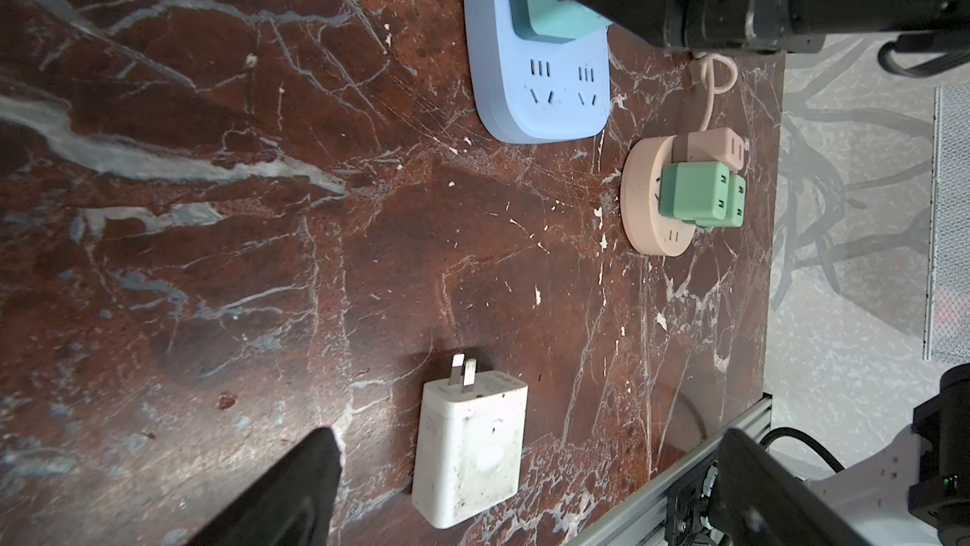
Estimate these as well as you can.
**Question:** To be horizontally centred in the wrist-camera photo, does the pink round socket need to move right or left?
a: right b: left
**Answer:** b

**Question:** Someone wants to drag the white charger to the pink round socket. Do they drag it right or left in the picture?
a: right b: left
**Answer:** a

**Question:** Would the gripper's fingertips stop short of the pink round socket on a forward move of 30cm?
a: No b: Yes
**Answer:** a

